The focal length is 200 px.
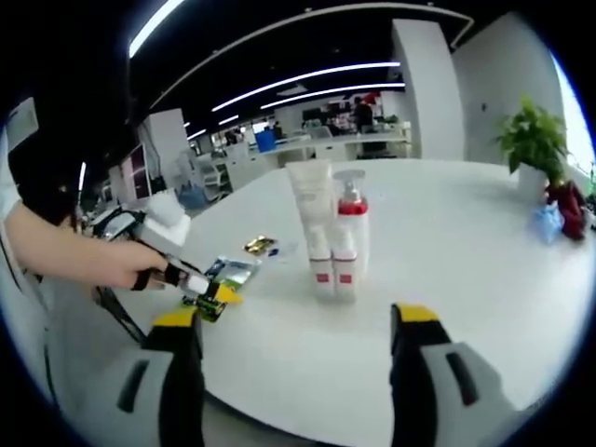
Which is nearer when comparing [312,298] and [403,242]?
[312,298]

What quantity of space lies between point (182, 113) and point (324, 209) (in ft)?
18.003

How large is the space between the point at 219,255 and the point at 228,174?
9.798ft

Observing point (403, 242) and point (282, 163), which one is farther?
point (282, 163)

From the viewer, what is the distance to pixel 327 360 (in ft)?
0.595

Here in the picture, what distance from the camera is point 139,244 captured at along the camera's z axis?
18.5cm

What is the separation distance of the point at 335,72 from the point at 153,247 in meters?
5.669

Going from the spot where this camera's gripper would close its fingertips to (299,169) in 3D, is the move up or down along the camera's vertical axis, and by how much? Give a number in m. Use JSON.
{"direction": "up", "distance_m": 0.123}

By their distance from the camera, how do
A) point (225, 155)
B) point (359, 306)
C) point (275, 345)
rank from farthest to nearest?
point (225, 155) > point (359, 306) > point (275, 345)

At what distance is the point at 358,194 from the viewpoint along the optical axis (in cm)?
23.1

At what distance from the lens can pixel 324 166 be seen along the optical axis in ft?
0.765

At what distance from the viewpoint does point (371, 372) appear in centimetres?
15.4

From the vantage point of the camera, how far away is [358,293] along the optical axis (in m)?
0.264

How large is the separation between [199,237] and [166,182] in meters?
4.203

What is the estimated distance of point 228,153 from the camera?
121.28 inches

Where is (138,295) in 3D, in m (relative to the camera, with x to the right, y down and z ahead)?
(-0.386, 0.180, 0.335)

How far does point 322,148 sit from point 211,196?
2.363 meters

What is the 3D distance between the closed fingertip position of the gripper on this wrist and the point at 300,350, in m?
0.126

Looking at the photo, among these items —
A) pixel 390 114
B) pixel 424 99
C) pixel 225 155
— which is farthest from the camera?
pixel 390 114

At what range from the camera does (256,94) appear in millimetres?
4558

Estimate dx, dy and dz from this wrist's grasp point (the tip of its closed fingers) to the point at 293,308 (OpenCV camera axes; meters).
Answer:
(-0.014, 0.072, 0.139)

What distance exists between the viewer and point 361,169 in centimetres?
88.8

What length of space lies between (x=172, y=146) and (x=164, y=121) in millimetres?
724

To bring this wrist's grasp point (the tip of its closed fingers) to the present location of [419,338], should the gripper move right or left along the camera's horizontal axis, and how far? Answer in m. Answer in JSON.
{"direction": "right", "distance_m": 0.039}

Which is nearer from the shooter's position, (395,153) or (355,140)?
(355,140)

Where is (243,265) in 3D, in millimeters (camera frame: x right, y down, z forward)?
(-108, 90, 386)

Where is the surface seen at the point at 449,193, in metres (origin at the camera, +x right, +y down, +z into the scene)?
(0.492, -0.093, 0.477)
